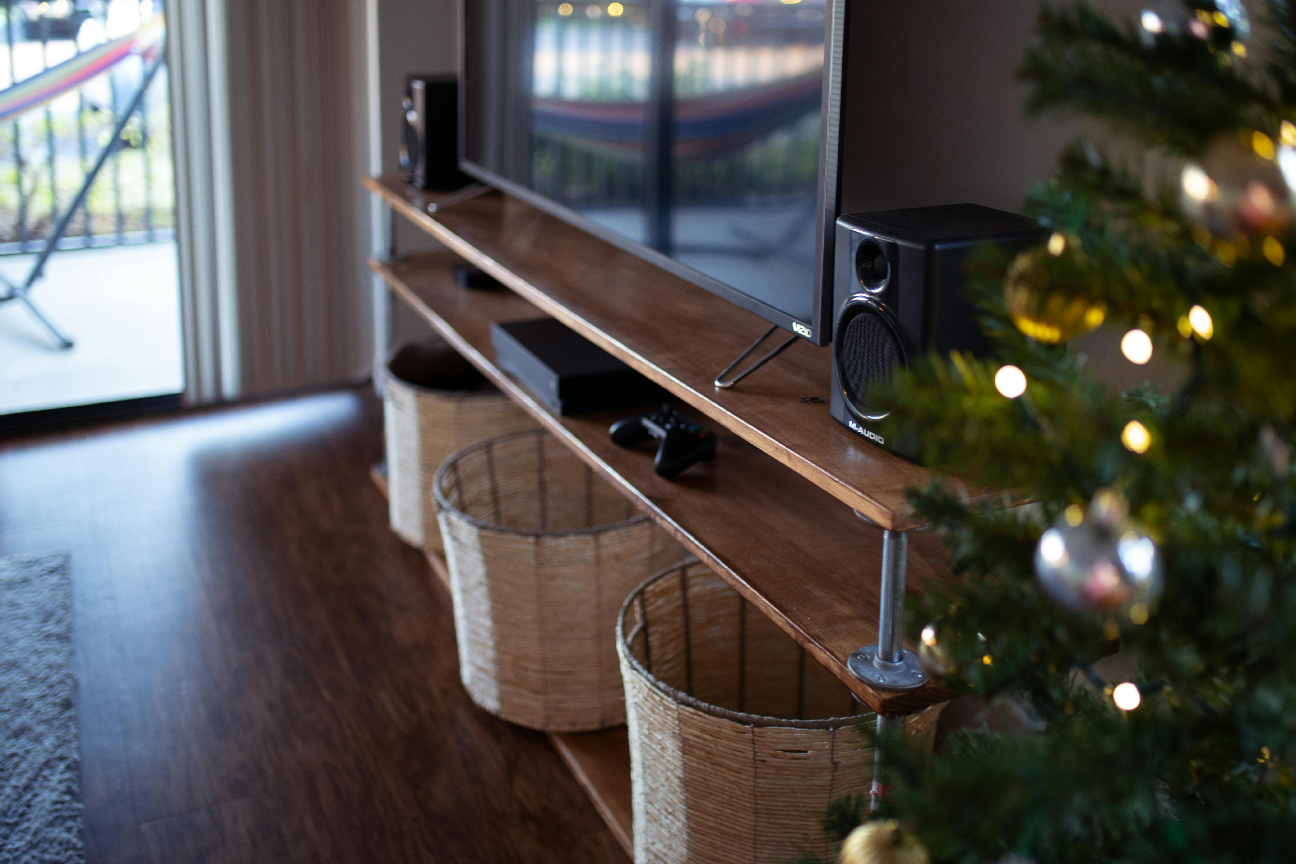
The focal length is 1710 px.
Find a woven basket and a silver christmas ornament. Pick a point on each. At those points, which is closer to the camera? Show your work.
Woven basket: at (542, 579), depth ≈ 219.1 cm
Silver christmas ornament: at (1099, 561), depth ≈ 105.8 cm
Comparison: 105.8 < 219.1
Answer: silver christmas ornament
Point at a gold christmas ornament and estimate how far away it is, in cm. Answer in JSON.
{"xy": [1047, 296], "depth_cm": 110.9}
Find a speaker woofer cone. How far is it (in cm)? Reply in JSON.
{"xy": [866, 354], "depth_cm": 165.4}
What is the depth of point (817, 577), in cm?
182.0
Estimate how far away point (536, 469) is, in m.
2.567
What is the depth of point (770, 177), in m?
1.847
